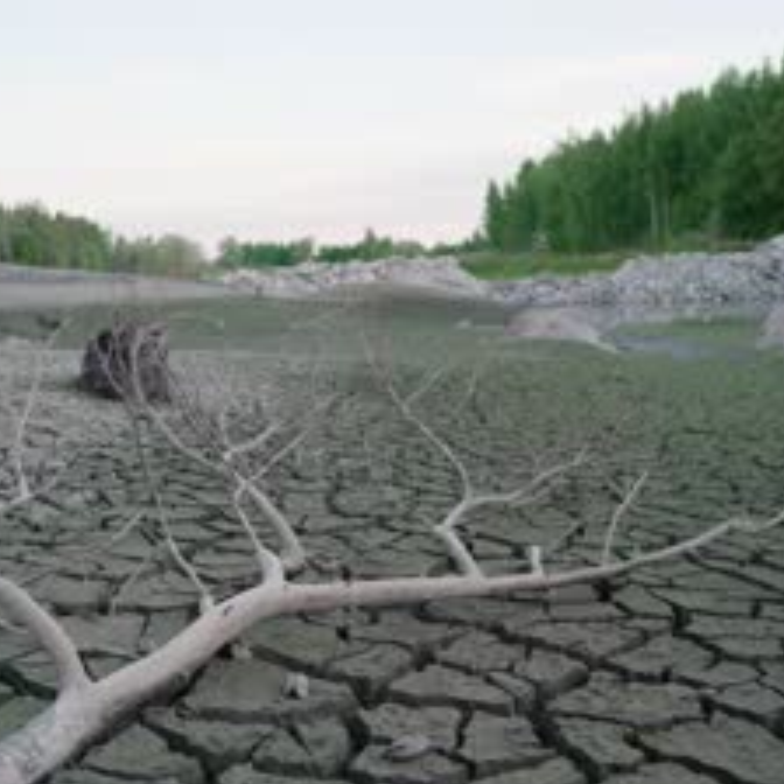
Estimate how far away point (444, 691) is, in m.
2.377
